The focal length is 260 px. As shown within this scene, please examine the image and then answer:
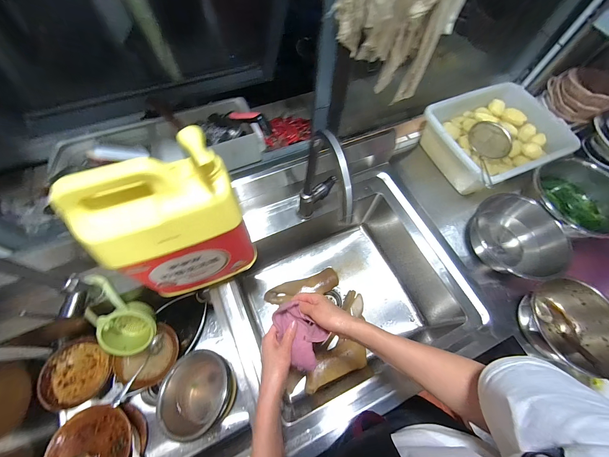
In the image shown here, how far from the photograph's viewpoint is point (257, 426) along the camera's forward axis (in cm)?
38.0

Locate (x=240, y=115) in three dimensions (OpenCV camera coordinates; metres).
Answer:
(-0.167, -0.295, 0.671)

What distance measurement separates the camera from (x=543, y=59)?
2.909ft

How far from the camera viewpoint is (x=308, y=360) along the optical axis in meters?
0.476

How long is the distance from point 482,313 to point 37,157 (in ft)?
4.157

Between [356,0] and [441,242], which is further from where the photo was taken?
[441,242]

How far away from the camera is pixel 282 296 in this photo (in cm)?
85.1

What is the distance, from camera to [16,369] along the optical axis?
0.686 m

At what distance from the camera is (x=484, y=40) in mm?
957

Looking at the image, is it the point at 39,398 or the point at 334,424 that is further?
the point at 39,398

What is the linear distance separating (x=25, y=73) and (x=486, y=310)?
1338mm

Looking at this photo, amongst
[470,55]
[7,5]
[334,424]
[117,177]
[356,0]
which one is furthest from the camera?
[470,55]

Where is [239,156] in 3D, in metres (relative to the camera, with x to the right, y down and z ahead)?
(-0.179, -0.198, 0.701)

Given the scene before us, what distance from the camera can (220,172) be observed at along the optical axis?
0.403 metres

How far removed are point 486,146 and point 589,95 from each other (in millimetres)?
323

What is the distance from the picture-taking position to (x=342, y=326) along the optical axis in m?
0.444

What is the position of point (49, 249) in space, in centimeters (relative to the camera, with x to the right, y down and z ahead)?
(-64.5, 5.3, 64.7)

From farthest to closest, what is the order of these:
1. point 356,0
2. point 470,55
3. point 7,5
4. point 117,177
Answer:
point 470,55
point 7,5
point 356,0
point 117,177

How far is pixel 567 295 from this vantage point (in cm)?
63.6

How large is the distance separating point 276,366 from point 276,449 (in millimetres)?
109

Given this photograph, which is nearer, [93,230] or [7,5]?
[93,230]

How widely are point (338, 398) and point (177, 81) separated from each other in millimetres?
980

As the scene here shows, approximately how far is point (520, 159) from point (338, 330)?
2.576 ft
